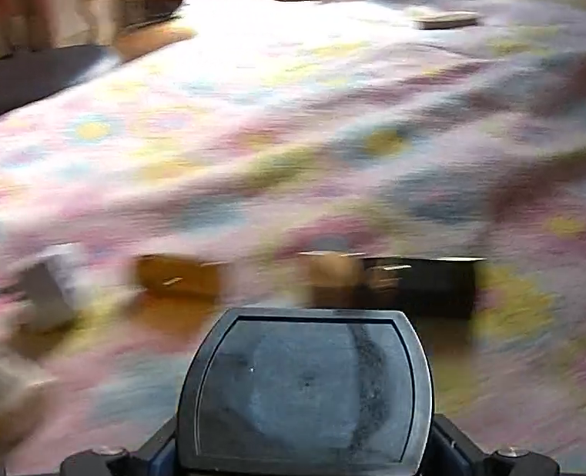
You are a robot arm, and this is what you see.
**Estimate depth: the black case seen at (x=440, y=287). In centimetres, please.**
23.7 centimetres

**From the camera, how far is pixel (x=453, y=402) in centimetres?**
20.8 centimetres

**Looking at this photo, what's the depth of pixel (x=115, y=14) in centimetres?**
226.3 centimetres

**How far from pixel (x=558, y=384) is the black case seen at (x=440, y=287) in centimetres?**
6.5 centimetres

